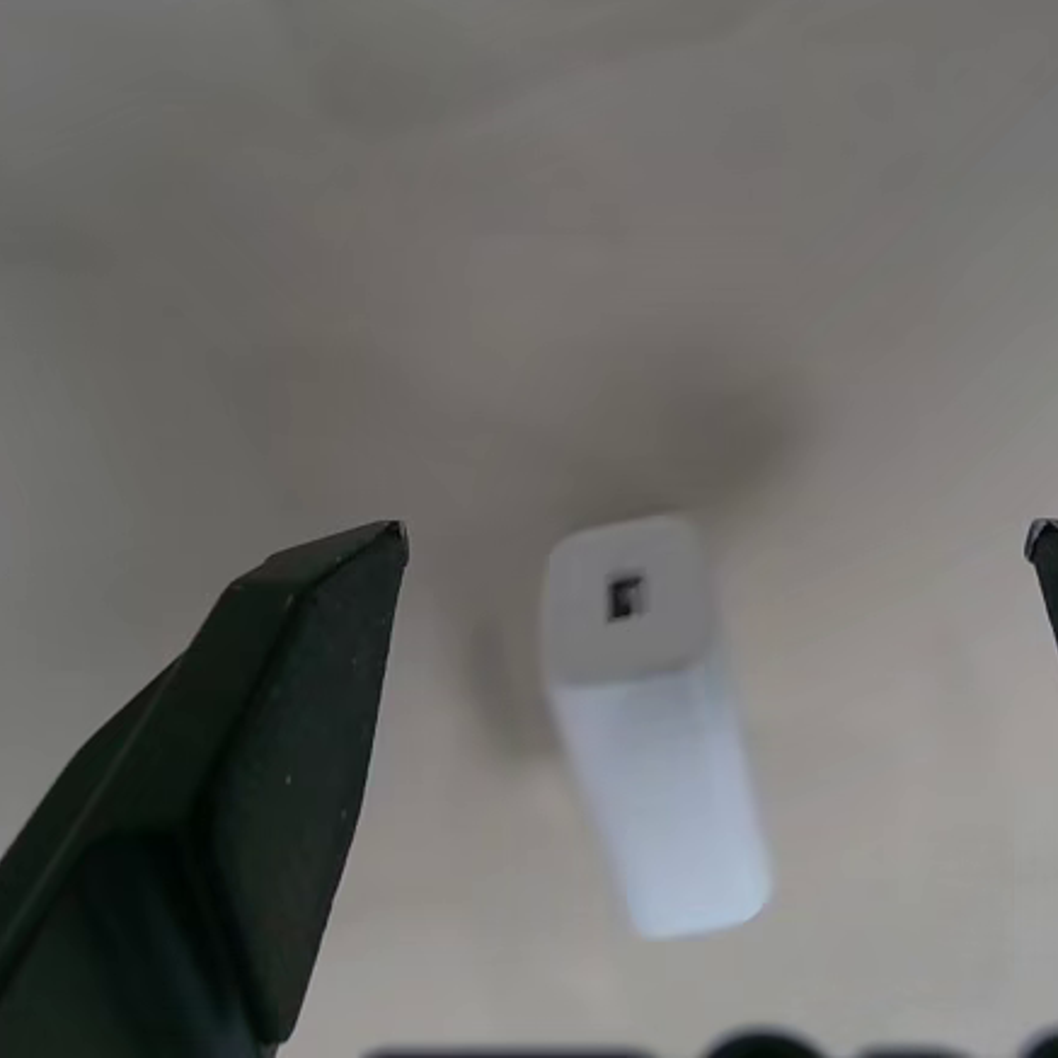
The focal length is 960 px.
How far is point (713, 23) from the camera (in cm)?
10.8
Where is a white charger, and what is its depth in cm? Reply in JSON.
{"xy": [652, 729], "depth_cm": 11.7}
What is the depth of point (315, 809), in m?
0.07
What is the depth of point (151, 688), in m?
0.07
